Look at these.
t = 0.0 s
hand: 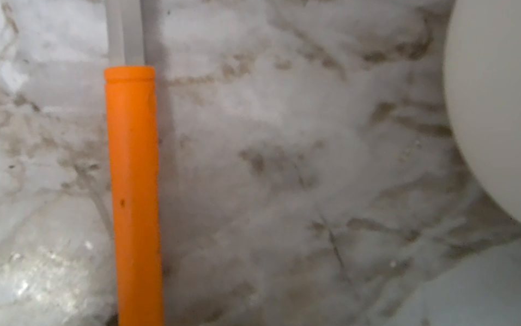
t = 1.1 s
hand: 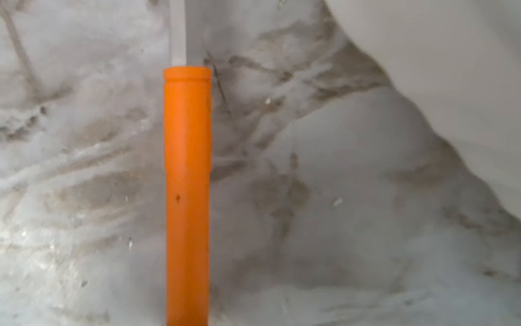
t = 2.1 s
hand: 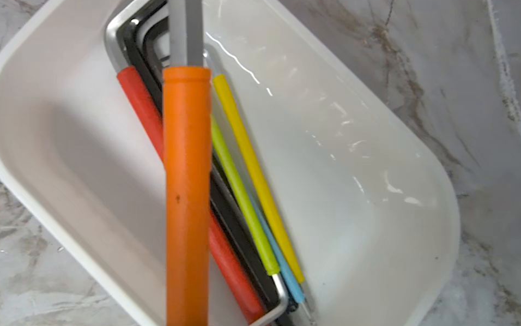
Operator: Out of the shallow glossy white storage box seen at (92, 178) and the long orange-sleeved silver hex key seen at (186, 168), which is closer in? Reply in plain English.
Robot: The long orange-sleeved silver hex key, I think.
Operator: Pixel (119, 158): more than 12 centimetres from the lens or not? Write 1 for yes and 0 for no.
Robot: 1
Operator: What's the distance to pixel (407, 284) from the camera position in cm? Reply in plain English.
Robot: It's about 22.3 centimetres away.
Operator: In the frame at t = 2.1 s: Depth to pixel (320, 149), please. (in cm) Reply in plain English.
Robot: Looks like 26.9 centimetres.
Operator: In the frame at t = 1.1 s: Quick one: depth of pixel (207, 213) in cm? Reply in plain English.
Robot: Maybe 8.5 centimetres.
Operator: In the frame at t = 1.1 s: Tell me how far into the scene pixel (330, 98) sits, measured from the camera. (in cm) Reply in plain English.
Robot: 11.5 centimetres or so.
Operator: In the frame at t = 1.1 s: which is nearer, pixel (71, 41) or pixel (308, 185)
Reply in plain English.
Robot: Pixel (71, 41), I think.
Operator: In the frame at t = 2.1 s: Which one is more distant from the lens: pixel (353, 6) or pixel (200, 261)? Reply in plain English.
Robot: It would be pixel (353, 6).
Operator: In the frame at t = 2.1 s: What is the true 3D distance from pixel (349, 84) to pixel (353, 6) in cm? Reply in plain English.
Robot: roughly 10.3 centimetres
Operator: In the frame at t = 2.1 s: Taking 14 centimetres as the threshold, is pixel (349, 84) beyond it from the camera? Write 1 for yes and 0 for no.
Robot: 1
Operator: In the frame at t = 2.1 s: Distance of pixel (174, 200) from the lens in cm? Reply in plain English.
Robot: Pixel (174, 200) sits about 8.3 centimetres away.
